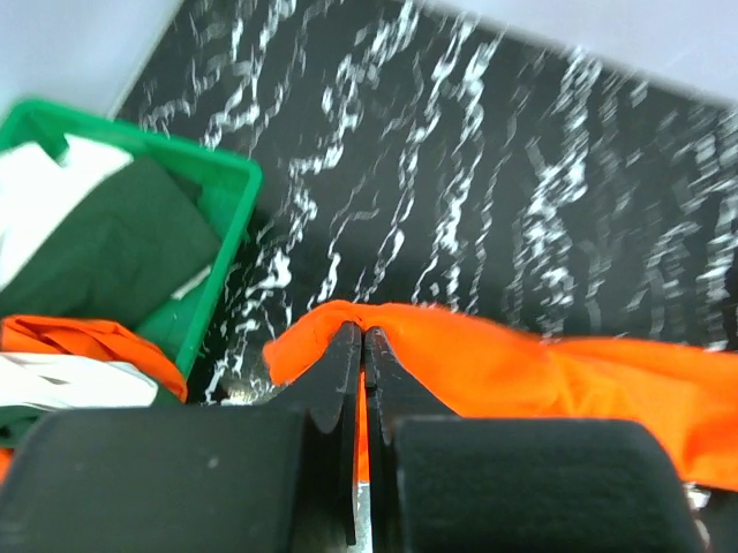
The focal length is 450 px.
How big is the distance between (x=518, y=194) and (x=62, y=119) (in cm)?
48.2

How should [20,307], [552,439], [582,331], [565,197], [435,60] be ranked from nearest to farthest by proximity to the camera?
[552,439], [20,307], [582,331], [565,197], [435,60]

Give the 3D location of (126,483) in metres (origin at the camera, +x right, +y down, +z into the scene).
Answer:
(-0.017, 0.014, 0.031)

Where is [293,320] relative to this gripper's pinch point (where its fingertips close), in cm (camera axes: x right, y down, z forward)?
(-7.6, 2.1, 30.4)

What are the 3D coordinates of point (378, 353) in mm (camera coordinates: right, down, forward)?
(2, 18, 113)

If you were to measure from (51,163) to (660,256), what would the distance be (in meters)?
0.659

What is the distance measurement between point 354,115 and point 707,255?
44.6cm

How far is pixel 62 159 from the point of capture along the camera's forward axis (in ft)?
1.503

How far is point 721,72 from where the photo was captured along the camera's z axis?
556 mm

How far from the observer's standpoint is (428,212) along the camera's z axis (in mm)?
502

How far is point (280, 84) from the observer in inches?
20.85

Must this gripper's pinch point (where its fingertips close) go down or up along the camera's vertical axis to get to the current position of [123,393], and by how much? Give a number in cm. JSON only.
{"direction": "down", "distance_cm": 6.0}

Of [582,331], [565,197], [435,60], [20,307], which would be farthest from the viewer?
[435,60]

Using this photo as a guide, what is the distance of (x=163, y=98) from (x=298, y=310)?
29.4 cm

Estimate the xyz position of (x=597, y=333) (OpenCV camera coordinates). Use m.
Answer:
(0.245, 0.057, 0.482)

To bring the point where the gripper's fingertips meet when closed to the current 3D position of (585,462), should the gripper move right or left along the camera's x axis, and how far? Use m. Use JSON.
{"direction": "right", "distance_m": 0.017}

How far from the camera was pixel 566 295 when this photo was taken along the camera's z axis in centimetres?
49.0

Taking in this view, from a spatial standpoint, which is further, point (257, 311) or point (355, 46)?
point (355, 46)

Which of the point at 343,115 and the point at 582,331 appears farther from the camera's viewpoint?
the point at 343,115

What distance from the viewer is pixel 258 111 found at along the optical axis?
516mm

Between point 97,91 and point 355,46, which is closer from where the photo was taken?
point 97,91

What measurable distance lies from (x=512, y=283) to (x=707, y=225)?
0.264 meters

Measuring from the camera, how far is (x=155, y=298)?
1.403ft

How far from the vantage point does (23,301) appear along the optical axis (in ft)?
1.243

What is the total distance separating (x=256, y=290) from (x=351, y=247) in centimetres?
10.8

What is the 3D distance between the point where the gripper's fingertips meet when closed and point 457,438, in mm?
117

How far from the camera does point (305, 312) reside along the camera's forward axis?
0.457 meters
